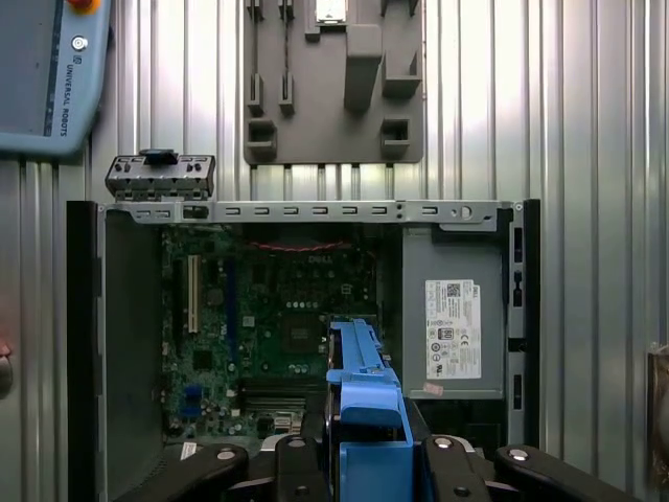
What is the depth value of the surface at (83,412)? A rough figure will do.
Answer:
31 centimetres
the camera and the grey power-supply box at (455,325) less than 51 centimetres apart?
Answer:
yes
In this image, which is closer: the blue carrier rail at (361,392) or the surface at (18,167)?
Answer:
the blue carrier rail at (361,392)
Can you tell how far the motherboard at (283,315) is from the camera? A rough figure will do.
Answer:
46 centimetres
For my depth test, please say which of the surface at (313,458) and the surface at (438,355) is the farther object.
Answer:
the surface at (438,355)
